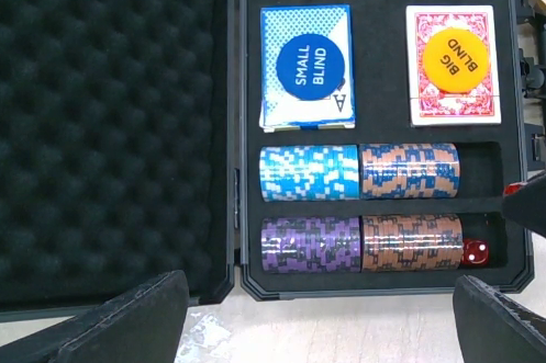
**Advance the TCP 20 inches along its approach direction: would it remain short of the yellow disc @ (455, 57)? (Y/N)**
N.

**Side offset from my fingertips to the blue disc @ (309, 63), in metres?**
Left: 0.017 metres.

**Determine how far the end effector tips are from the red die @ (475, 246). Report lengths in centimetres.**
About 22.2 centimetres.

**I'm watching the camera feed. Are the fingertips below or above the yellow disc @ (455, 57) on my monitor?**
Below.

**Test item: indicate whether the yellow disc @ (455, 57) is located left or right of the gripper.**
Right.

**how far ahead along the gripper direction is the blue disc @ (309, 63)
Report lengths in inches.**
About 8.6 inches.

